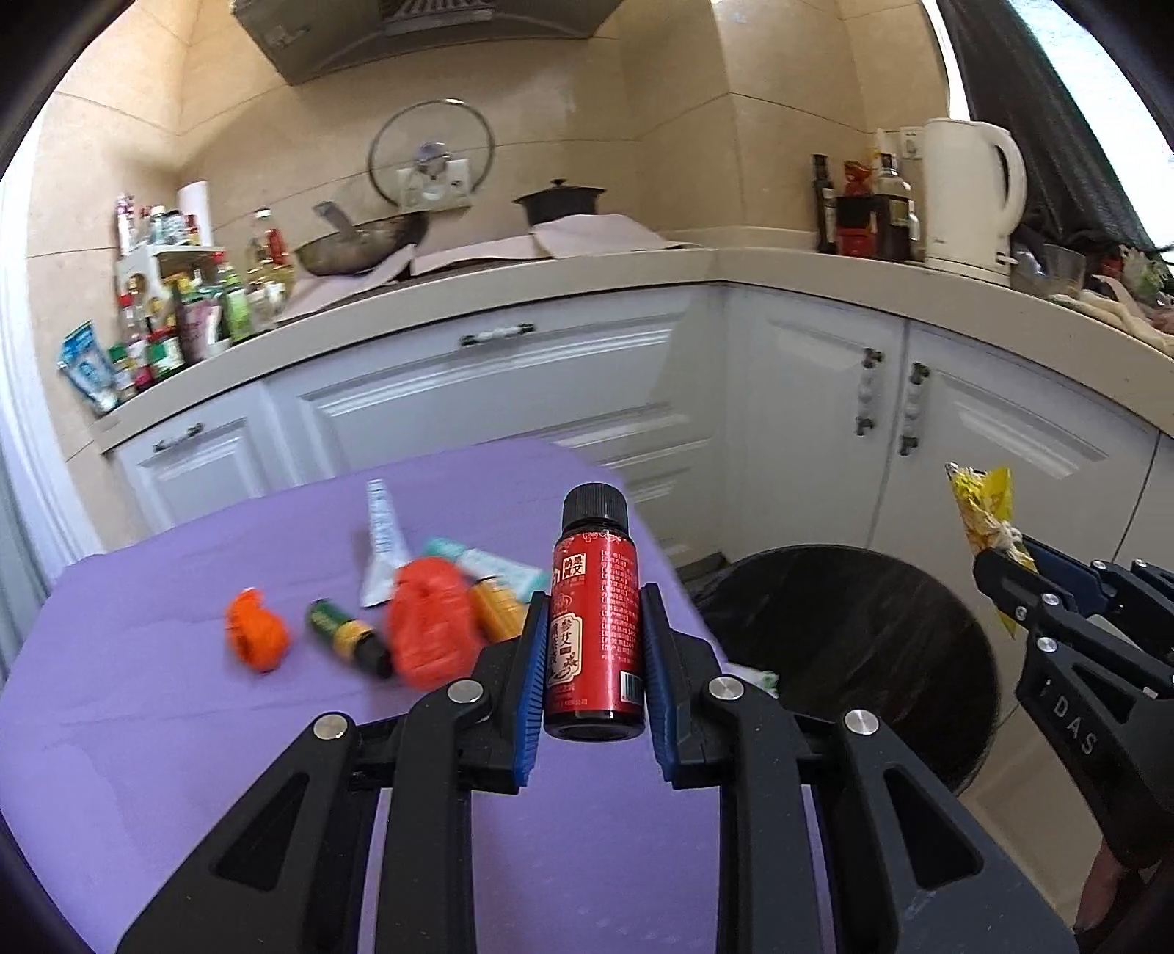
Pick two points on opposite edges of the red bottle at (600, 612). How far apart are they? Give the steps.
Real size ≈ 2.1 cm
Opposite edges: (550, 612), (637, 612)
Apparent size = 637 − 550 = 87 px
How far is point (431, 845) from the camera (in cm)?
4.2
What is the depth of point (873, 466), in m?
0.528
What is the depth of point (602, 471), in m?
0.404
